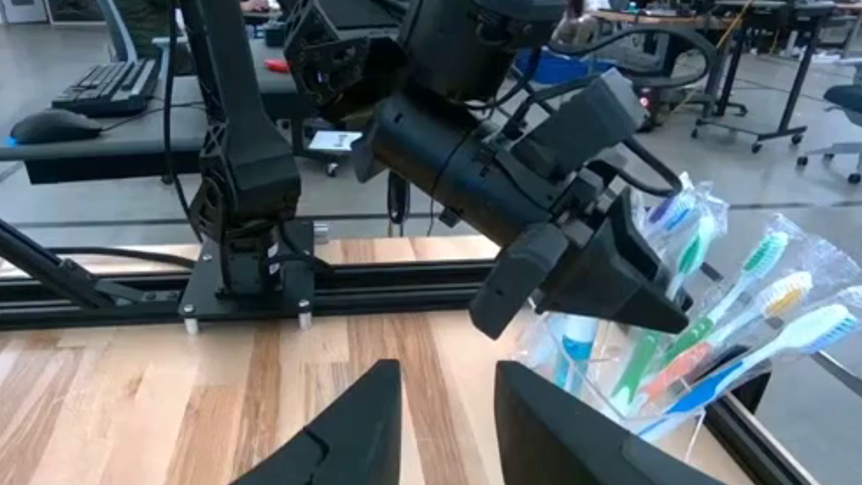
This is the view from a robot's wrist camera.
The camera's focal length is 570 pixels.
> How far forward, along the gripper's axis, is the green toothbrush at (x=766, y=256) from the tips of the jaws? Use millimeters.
205 mm
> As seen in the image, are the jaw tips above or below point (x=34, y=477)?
Above
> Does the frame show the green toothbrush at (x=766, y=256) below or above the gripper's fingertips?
Above
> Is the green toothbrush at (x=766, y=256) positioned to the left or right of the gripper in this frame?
Right
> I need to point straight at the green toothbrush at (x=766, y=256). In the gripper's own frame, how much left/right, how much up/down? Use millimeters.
196 mm to the right, 40 mm down
